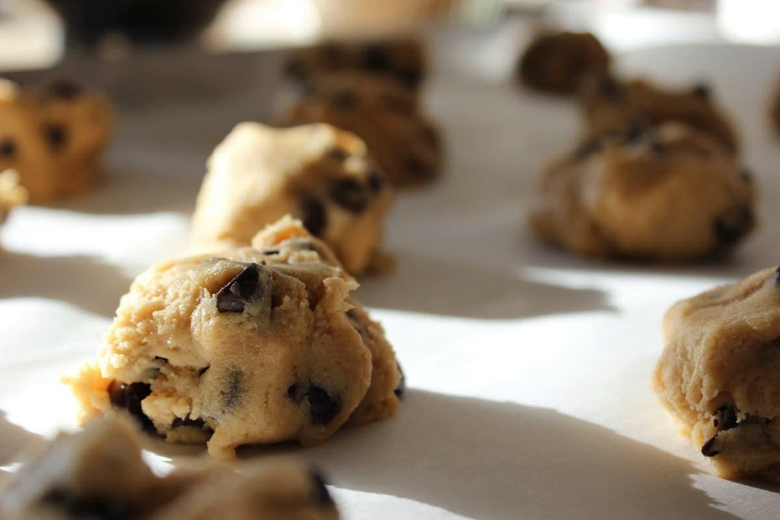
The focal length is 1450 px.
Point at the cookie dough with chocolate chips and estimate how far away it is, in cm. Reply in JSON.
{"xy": [245, 348], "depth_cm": 21.3}
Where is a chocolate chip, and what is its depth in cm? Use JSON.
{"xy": [240, 290], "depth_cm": 21.2}
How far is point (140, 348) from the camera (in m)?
0.217
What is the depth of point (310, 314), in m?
0.220
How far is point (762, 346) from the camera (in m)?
0.216
